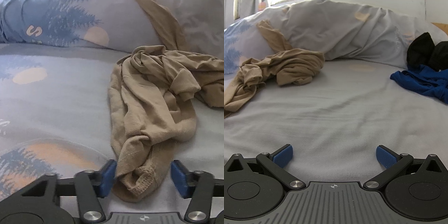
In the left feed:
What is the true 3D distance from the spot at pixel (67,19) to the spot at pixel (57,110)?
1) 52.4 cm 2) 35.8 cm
2
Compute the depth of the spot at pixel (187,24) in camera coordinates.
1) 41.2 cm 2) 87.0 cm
1
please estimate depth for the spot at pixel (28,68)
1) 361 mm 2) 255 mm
1
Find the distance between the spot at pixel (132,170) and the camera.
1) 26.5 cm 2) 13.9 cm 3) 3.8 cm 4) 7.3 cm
2
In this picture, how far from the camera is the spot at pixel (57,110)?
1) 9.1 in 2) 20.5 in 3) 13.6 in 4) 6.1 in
1
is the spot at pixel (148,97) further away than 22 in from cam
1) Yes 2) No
2
